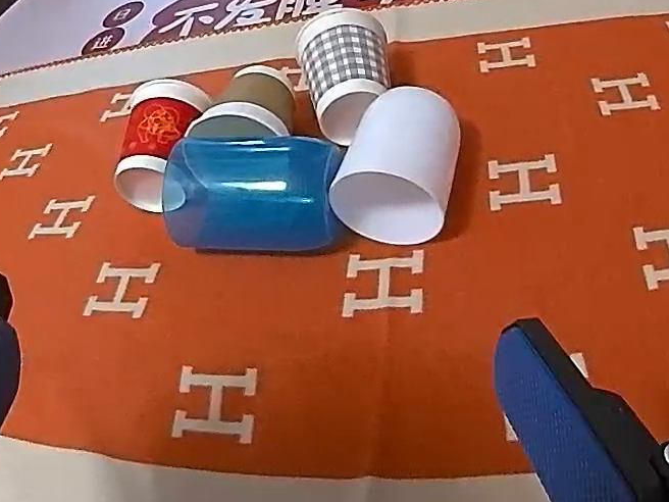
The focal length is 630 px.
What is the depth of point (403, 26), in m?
0.566
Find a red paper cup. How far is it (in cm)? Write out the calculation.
Location: (156, 143)
Edge pixels: (124, 198), (177, 79)
Apparent size = sqrt((177 - 124)^2 + (198 - 79)^2) = 130 px
Real size ≈ 9.8 cm
Depth = focal length * real size / apparent size = 630 * 9.8 / 130 = 47.5 cm
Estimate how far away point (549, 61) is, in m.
0.466
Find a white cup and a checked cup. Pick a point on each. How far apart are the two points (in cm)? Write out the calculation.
White cup: at (399, 163), depth ≈ 34.8 cm
Checked cup: at (343, 71), depth ≈ 43.4 cm
Gap in the image plane ≈ 6.7 cm
Depth gap = 43.4 - 34.8 = 8.6 cm
Distance = sqrt(gap in the image plane^2 + depth gap^2) = sqrt(6.7^2 + 8.6^2) = 10.9 cm
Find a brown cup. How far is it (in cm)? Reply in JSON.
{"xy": [248, 104], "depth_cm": 42.7}
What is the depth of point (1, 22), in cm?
94.9
